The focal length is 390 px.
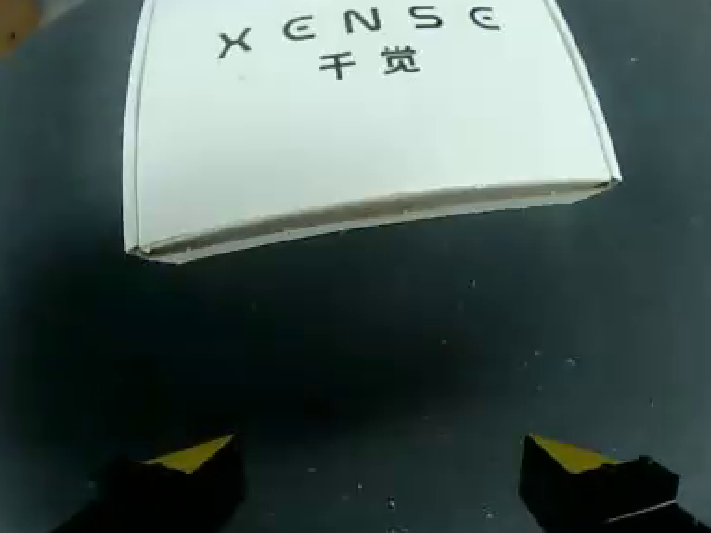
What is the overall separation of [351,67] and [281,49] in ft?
0.089

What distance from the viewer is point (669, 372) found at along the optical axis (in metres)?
0.172

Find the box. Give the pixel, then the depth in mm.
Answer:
(366,91), 121 mm

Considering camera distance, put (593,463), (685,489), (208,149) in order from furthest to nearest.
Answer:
(685,489)
(208,149)
(593,463)

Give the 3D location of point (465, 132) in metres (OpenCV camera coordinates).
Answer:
(0.035, -0.044, 0.119)

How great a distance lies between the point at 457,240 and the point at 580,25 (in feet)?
0.603

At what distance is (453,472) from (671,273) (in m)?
0.172

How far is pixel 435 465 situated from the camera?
16.8 centimetres

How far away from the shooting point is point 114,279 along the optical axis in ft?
0.580

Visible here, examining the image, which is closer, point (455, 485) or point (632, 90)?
point (455, 485)

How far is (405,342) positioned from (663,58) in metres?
0.285

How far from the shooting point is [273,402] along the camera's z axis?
17.1cm

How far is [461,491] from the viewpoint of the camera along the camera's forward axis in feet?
0.546

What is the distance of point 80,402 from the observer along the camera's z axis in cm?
17.0

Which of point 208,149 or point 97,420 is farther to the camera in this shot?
point 97,420

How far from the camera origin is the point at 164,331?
0.571 feet

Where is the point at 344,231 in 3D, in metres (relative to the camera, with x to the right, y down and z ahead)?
(-0.005, -0.016, 0.178)

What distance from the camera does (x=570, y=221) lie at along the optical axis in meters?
0.180
